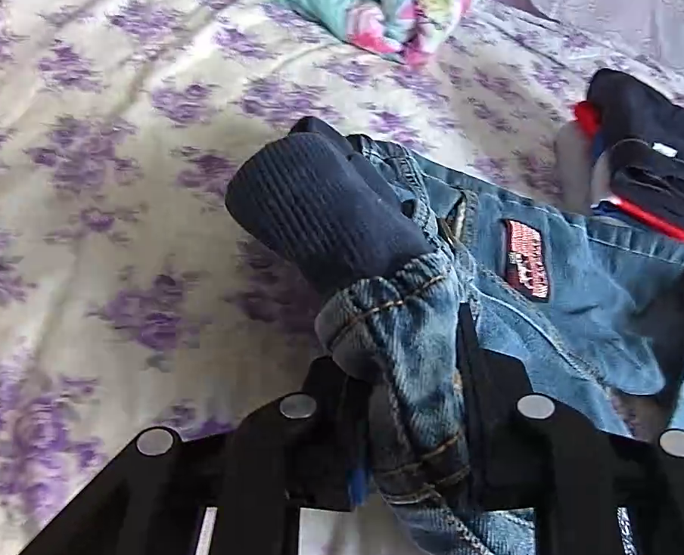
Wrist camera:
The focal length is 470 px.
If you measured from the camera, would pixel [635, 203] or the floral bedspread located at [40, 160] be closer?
The floral bedspread located at [40, 160] is closer to the camera.
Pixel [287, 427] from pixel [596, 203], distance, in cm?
36.6 centimeters
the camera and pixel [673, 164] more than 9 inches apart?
yes
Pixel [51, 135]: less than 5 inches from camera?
no
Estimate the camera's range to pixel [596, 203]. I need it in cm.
35.3 centimeters from the camera.
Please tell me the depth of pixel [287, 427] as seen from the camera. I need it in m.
Roughly 0.078 meters from the viewpoint.
